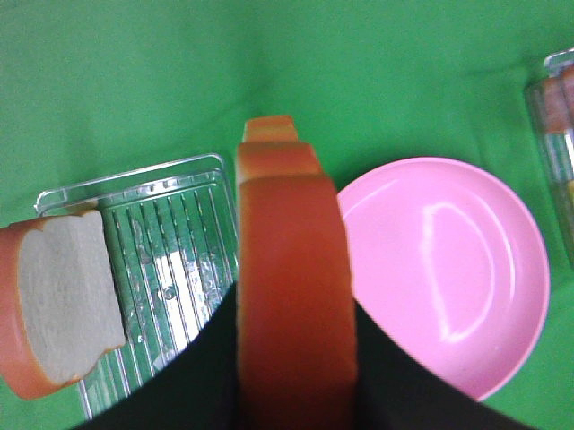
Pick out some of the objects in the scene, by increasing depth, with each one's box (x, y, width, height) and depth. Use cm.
1. bread slice: [237, 116, 121, 313], 6.9 cm
2. bread slice: [0, 211, 125, 188], 26.1 cm
3. clear plastic container: [35, 154, 203, 264], 36.8 cm
4. clear plastic container: [526, 47, 48, 218], 39.0 cm
5. pink plate: [339, 158, 211, 242], 39.0 cm

